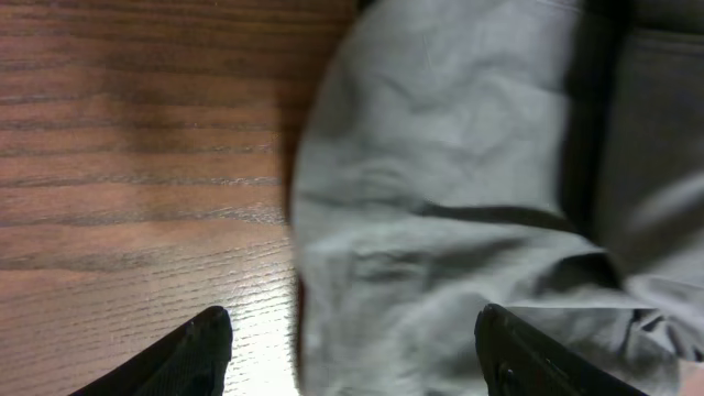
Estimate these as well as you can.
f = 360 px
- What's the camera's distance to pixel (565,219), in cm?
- Approximately 21.8 cm.
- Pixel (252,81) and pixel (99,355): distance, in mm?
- About 133 mm apart.
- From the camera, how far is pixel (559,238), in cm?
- Its depth is about 21.4 cm.
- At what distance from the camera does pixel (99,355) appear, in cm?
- It's roughly 14.9 cm from the lens.
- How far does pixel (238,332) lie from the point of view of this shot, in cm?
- Its depth is about 16.8 cm.
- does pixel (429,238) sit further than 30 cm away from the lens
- No
